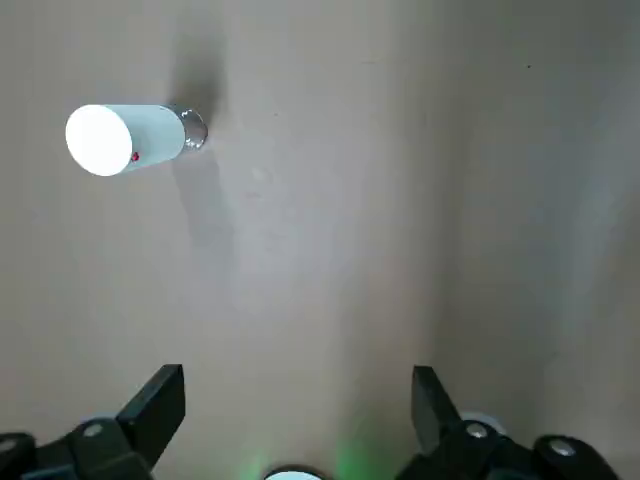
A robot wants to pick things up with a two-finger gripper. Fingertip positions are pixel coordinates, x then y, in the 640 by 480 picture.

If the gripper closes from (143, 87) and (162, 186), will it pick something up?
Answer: No

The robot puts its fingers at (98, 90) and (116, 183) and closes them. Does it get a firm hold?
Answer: Yes

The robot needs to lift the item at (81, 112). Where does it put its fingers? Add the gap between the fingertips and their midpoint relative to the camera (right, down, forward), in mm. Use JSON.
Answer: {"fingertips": [[107, 94], [129, 181]], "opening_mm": 79, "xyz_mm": [-188, -99, 357]}

